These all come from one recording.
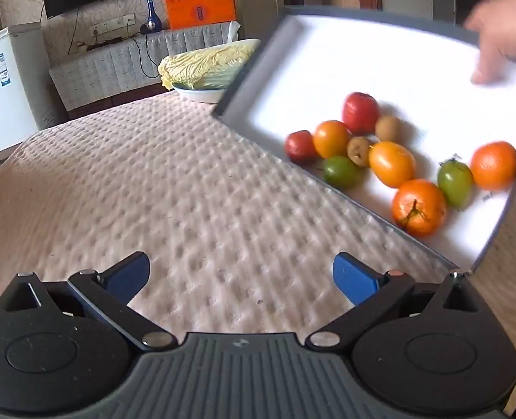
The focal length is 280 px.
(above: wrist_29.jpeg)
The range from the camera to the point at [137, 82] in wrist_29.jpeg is 153 centimetres.
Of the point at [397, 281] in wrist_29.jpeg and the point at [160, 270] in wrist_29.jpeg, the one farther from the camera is the point at [160, 270] in wrist_29.jpeg.
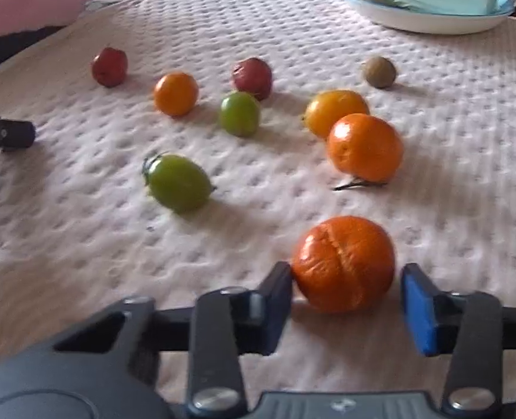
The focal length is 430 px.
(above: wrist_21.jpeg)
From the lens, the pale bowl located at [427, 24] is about 37 centimetres away.
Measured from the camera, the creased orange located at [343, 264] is 13 centimetres away.
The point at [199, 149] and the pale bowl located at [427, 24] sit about 26 centimetres from each other.
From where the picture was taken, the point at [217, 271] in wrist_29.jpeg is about 20 centimetres away.
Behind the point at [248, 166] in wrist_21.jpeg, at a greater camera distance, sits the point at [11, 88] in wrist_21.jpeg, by 13 centimetres.
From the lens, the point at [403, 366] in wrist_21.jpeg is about 14 centimetres away.
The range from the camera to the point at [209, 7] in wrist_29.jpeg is 139 centimetres.
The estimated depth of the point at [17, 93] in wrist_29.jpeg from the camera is 112 centimetres.
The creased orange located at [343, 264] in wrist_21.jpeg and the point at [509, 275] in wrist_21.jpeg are 9 centimetres apart.
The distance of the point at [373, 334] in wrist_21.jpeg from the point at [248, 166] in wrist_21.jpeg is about 13 centimetres.
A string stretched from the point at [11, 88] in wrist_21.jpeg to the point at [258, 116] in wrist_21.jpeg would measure 29 centimetres.
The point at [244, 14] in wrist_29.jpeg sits 176 centimetres from the camera.
